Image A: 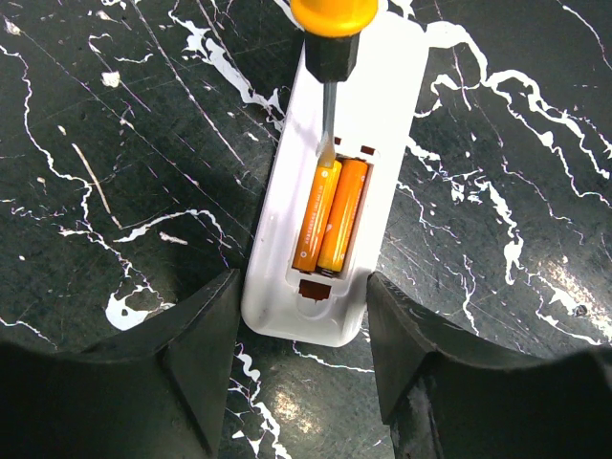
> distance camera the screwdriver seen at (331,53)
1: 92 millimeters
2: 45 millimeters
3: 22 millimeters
1
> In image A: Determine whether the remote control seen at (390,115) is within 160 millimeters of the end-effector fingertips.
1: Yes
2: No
1
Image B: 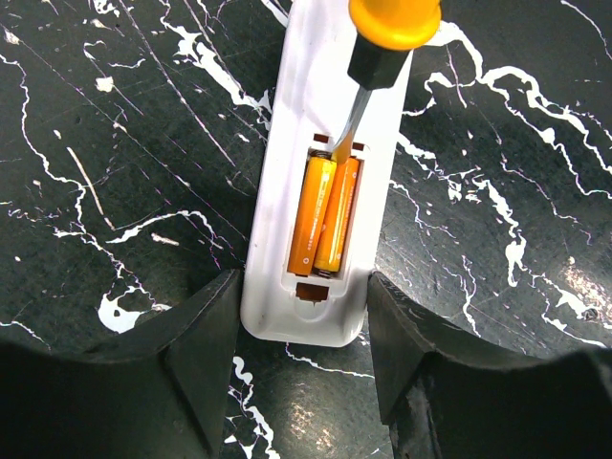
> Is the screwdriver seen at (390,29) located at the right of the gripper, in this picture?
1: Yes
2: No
1
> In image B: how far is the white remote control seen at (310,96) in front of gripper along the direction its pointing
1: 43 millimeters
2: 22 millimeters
1
